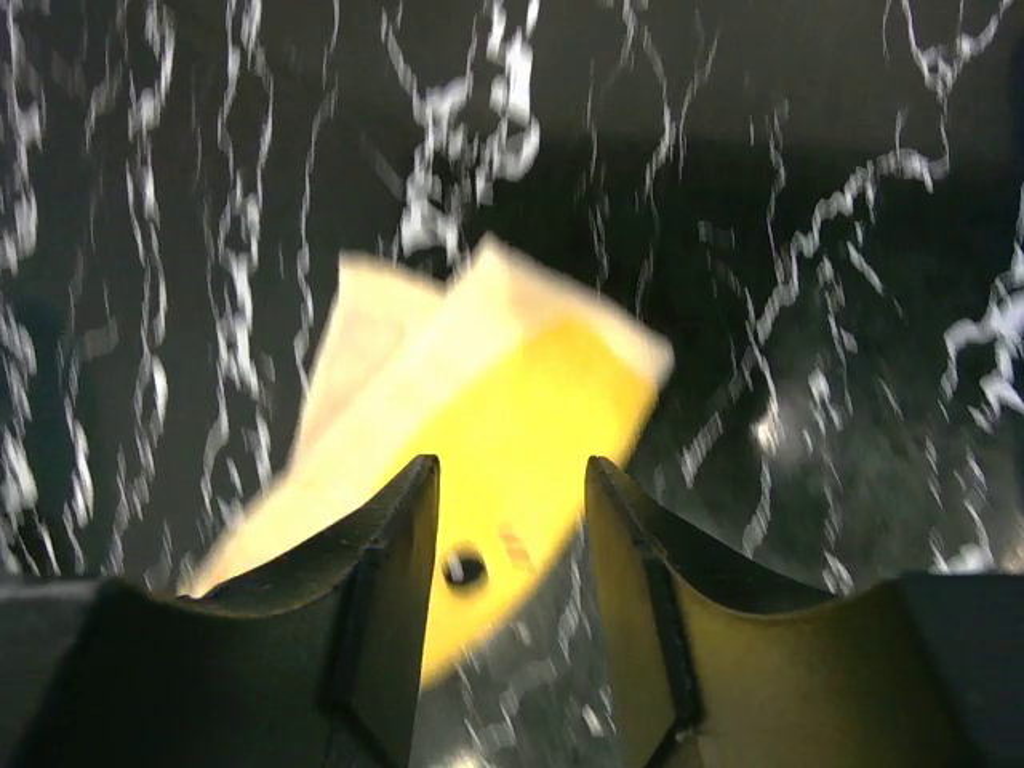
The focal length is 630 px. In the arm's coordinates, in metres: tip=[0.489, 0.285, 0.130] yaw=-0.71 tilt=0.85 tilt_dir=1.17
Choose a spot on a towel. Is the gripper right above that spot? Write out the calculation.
Towel: pixel (520, 376)
Spot straight below the gripper: (596, 423)
Gap right in the image ≈ -0.031 m
Gap up in the image ≈ 0.018 m
Image right, in the arm's axes = (cos(yaw), sin(yaw)) = (cos(-0.71), sin(-0.71)) = (0.758, -0.652)
Image up, in the arm's axes = (-sin(yaw), cos(yaw)) = (0.652, 0.758)
Move = gap right × image right + gap up × image up = -0.031 × (0.758, -0.652) + 0.018 × (0.652, 0.758) = (-0.012, 0.034) m
Goal = tip + move = (0.489, 0.285) + (-0.012, 0.034) = (0.477, 0.319) m
Length of the move = √((-0.012)² + 0.034²) = 0.036 m
Lined up (within 0.02 m)? 0.036 ≥ 0.02, so no
